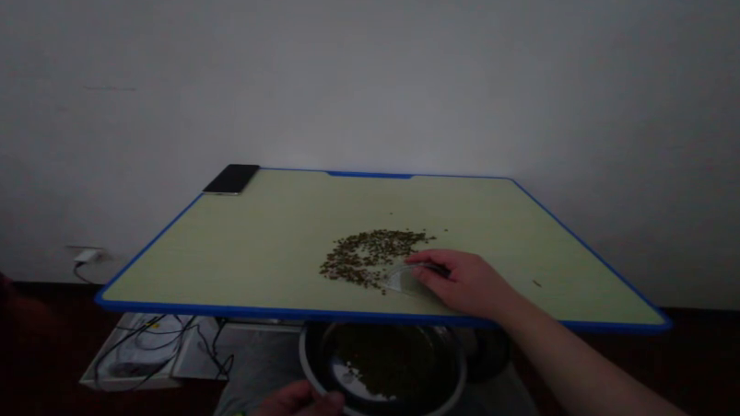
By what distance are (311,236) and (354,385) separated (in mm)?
243

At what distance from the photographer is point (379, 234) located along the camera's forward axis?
44.5cm

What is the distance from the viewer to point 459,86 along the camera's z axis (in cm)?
64.1

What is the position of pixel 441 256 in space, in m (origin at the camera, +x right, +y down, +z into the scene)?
(0.080, 0.073, 0.338)

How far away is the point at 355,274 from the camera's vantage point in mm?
365

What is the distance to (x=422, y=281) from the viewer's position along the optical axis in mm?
335

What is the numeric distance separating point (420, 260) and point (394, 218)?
0.530ft

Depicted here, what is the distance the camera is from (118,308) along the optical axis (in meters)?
0.301

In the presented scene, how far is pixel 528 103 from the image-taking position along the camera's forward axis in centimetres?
64.5

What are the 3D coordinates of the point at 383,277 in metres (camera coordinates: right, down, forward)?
(0.016, 0.116, 0.367)

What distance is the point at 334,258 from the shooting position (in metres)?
0.391

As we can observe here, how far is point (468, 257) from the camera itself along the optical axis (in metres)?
0.331

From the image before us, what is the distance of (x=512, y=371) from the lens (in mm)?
394

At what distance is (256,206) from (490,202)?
1.410 feet

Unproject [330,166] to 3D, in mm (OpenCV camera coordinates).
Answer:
(-90, -124, 657)
